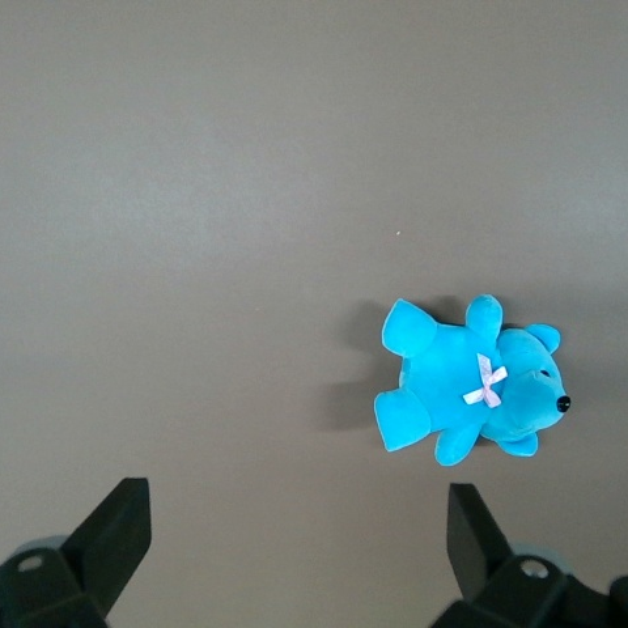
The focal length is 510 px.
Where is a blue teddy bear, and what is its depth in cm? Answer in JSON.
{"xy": [466, 385], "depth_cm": 50.7}
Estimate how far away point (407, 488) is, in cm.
57.9
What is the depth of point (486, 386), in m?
0.509
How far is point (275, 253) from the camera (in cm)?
54.1
